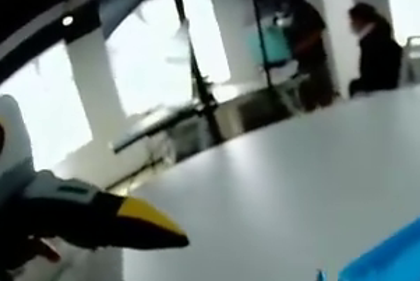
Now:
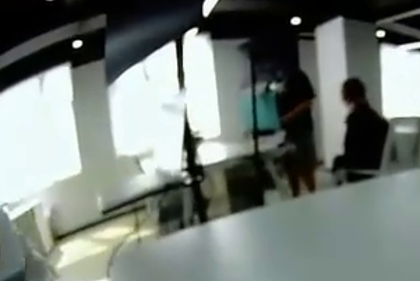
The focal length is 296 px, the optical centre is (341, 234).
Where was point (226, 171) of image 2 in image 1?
[241, 108]
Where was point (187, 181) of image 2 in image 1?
[199, 107]
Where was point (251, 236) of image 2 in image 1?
[270, 151]
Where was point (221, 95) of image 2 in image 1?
[226, 40]
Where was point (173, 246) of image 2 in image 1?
[190, 168]
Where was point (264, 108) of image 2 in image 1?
[272, 41]
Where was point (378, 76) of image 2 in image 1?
[387, 4]
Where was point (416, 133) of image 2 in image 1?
out of view
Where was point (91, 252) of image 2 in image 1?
hidden
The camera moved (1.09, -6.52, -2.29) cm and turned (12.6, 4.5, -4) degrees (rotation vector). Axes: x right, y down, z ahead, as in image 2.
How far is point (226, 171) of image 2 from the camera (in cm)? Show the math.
Match in image 1: (241, 108)
Lens distortion: too large to triangulate
Depth: about 268.2 cm
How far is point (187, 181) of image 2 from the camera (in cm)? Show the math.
Match in image 1: (199, 107)
Lens distortion: too large to triangulate
Depth: about 73.7 cm
